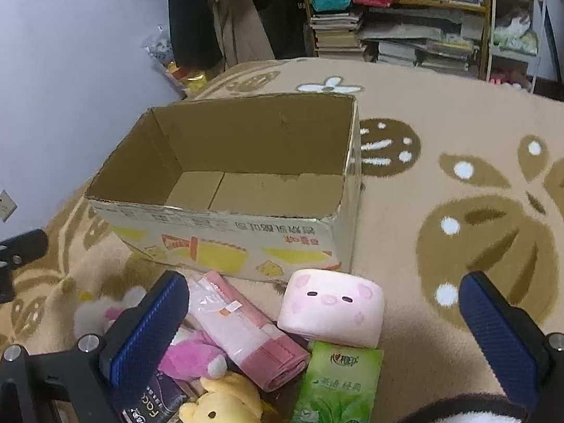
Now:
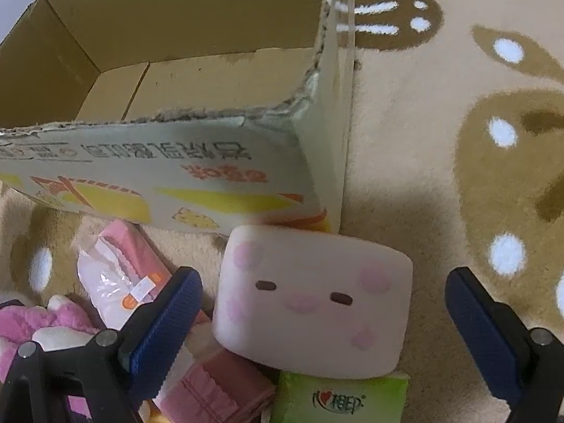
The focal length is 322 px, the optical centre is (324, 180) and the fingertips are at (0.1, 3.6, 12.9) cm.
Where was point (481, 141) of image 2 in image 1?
[435, 232]
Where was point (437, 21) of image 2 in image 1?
[417, 153]
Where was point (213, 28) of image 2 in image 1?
[273, 158]
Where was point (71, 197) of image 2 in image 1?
[184, 252]
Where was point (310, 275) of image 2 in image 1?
[333, 289]
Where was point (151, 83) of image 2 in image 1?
[228, 186]
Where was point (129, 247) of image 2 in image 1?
[221, 285]
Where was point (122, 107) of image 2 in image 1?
[208, 198]
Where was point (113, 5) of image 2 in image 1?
[206, 131]
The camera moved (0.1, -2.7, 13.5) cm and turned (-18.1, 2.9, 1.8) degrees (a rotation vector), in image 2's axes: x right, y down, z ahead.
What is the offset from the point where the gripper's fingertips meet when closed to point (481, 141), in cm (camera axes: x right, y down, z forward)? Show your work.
Same point in image 1: (435, 232)
Lens distortion: too large to triangulate
Depth by eye ~ 17.5 cm
Right of the camera ~ 9.4 cm
Down from the camera ~ -2.3 cm
From the fingertips = (right, down, depth) - fingertips = (9.4, -2.3, 17.5) - (0.1, 3.6, 12.9) = (9.3, -5.9, 4.6) cm
Would the fingertips close on that exact spot? no
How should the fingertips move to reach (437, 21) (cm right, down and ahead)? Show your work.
Same point in image 1: (417, 153)
Lens distortion: too large to triangulate
Depth by eye ~ 22.8 cm
Right of the camera ~ 9.3 cm
Down from the camera ~ -13.1 cm
From the fingertips = (right, down, depth) - fingertips = (9.3, -13.1, 22.8) - (0.1, 3.6, 12.9) = (9.2, -16.7, 9.9) cm
Would the fingertips close on that exact spot? no
